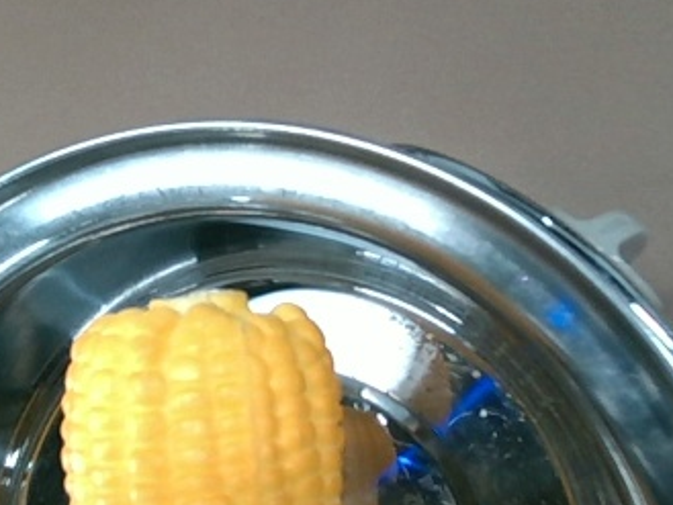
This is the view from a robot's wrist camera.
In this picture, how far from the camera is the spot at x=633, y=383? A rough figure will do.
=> Around 16cm
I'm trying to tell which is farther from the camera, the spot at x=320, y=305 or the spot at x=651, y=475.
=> The spot at x=320, y=305
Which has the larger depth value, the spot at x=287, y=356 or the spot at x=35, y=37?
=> The spot at x=35, y=37
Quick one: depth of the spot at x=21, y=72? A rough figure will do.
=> Around 35cm
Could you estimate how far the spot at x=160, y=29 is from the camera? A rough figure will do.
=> Around 34cm
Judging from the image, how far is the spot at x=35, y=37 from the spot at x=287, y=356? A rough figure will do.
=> Around 27cm
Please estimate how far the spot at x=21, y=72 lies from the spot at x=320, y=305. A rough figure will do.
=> Around 20cm
